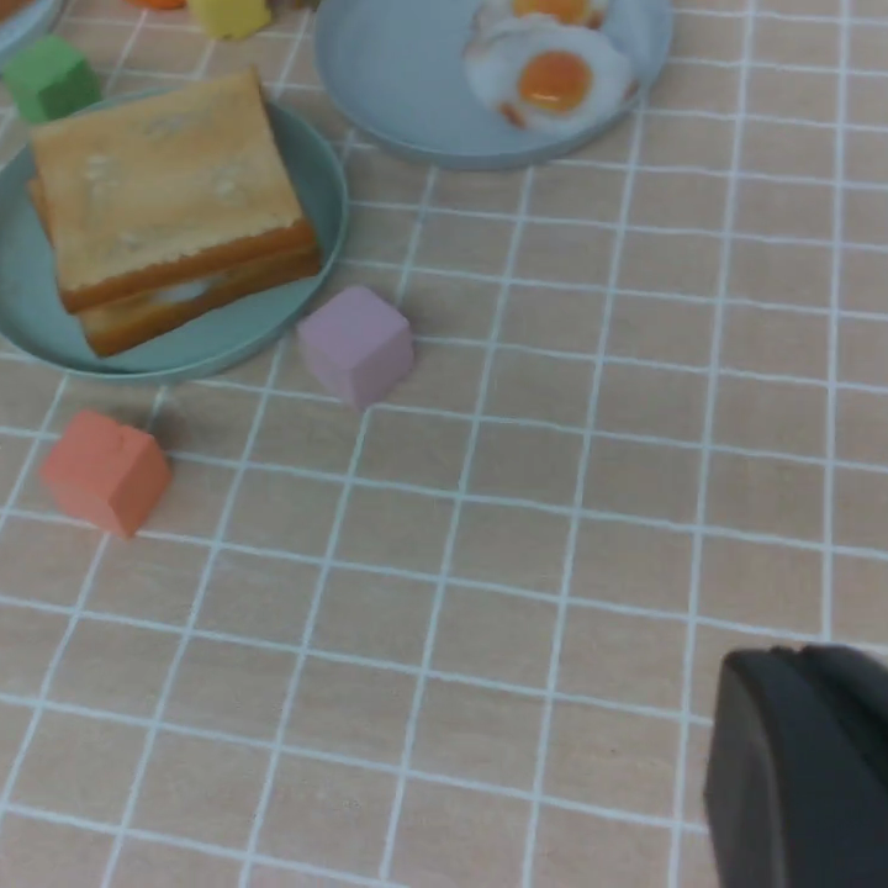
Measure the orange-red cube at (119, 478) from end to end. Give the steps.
Actual size: about 4.9 cm
Edges: (53, 450), (160, 496)
Size in the image = sqrt((160 - 53)^2 + (496 - 450)^2) = 116 px
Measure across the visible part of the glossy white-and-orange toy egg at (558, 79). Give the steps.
Actual size: about 9.1 cm
Edges: (463, 56), (631, 97)
Size in the image = sqrt((631 - 463)^2 + (97 - 56)^2) = 173 px
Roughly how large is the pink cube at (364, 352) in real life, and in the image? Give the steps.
Actual size: about 4.7 cm
Edges: (320, 308), (396, 384)
Size in the image = sqrt((396 - 320)^2 + (384 - 308)^2) = 107 px
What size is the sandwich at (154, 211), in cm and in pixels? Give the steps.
Actual size: about 11.1 cm
Edges: (53, 249), (282, 165)
Size in the image = sqrt((282 - 53)^2 + (249 - 165)^2) = 244 px
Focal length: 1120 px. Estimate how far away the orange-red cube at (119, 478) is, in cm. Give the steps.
Distance = focal length * actual size / size in the image = 1120 * 4.9 / 116 = 47.3 cm
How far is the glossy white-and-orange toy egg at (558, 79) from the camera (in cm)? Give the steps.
Distance = focal length * actual size / size in the image = 1120 * 9.1 / 173 = 58.9 cm
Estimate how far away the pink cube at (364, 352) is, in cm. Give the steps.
Distance = focal length * actual size / size in the image = 1120 * 4.7 / 107 = 49.2 cm
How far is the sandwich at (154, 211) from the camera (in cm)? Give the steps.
Distance = focal length * actual size / size in the image = 1120 * 11.1 / 244 = 51.0 cm
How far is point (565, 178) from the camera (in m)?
0.56
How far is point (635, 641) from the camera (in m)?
0.42
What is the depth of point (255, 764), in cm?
42.0
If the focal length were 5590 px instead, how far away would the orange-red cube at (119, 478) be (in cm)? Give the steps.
Distance = focal length * actual size / size in the image = 5590 * 4.9 / 116 = 236.1 cm
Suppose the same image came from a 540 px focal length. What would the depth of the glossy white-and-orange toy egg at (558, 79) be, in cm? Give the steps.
Distance = focal length * actual size / size in the image = 540 * 9.1 / 173 = 28.4 cm
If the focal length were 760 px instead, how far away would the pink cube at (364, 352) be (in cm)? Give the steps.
Distance = focal length * actual size / size in the image = 760 * 4.7 / 107 = 33.4 cm
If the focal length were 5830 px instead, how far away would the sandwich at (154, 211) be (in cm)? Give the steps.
Distance = focal length * actual size / size in the image = 5830 * 11.1 / 244 = 265.2 cm
